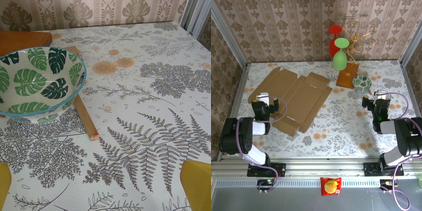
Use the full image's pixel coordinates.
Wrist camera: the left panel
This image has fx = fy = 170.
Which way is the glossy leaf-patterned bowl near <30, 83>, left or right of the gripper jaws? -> left
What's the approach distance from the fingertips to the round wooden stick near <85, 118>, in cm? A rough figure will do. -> 11 cm
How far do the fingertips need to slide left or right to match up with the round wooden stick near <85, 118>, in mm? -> 11 mm to the left
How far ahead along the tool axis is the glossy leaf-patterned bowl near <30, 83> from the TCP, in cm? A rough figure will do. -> 16 cm
